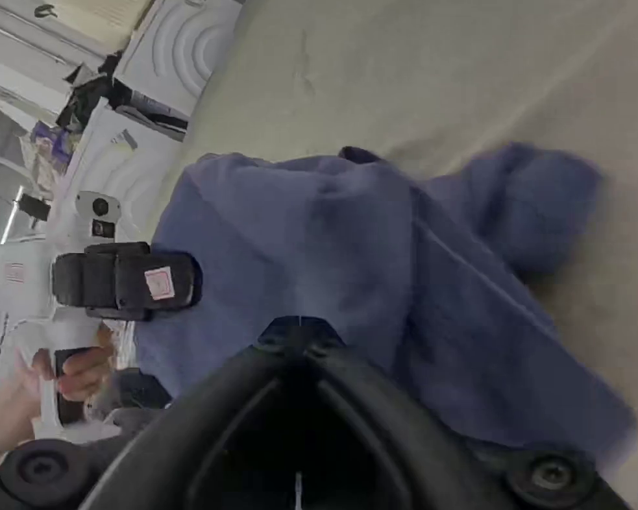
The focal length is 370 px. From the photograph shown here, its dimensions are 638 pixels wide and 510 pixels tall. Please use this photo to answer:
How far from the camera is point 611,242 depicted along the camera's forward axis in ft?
0.30

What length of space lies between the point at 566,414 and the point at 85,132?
1337 millimetres

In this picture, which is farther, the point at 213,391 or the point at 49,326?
the point at 49,326

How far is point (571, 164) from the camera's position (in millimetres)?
99

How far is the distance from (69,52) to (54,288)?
2.15 metres

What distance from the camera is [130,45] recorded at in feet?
3.44

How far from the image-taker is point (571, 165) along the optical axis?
9.9 centimetres

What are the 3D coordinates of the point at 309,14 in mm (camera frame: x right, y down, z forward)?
(-10, -308, 406)

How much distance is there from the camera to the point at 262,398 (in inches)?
3.12

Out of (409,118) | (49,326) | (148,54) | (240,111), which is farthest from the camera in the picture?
(148,54)

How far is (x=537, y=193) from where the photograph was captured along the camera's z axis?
10.6 cm

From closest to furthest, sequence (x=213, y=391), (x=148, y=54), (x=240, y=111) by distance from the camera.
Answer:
(x=213, y=391)
(x=240, y=111)
(x=148, y=54)

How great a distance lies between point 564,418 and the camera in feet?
0.28

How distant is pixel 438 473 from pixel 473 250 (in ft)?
0.25

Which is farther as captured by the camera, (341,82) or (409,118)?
(341,82)

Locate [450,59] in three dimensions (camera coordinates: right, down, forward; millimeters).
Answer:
(72, -100, 168)

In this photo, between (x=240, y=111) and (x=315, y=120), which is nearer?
(x=315, y=120)

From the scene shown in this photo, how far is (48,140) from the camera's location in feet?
3.41

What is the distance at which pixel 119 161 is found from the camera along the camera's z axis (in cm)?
109.9

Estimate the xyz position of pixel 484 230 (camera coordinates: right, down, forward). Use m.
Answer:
(0.057, -0.006, 0.120)

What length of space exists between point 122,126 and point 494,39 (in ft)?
4.11

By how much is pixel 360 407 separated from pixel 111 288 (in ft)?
0.67

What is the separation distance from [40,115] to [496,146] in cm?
323.4
